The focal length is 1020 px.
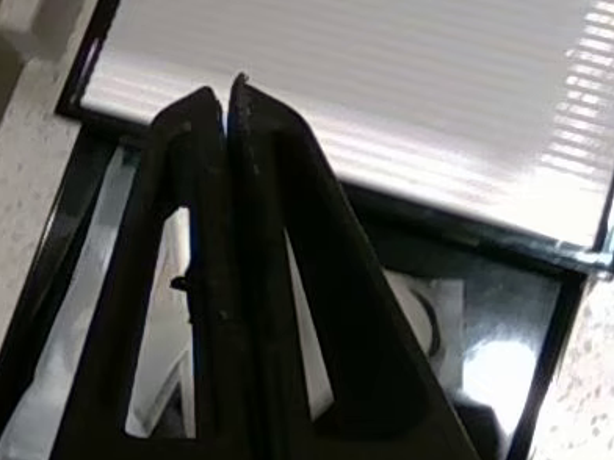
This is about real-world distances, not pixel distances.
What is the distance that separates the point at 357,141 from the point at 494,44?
6.0 cm

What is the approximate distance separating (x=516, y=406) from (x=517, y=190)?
91 mm

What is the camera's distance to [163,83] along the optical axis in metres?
0.393

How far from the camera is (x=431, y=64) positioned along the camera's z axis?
37.9 centimetres

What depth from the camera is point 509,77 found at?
37.5 cm

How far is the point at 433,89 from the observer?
0.377 metres

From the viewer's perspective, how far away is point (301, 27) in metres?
0.389

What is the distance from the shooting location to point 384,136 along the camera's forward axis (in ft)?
1.233

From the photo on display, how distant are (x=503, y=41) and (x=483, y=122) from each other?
3.1cm

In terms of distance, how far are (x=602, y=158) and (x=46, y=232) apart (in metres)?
0.211

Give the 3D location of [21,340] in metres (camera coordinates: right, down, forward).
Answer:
(-0.116, 0.045, 0.402)

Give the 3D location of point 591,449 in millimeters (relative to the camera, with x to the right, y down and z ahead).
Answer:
(105, 83, 413)

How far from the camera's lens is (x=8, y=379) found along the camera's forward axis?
1.313ft

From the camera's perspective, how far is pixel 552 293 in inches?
16.05

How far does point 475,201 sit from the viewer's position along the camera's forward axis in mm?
367

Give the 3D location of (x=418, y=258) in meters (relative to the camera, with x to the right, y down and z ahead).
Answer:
(0.042, 0.011, 0.414)
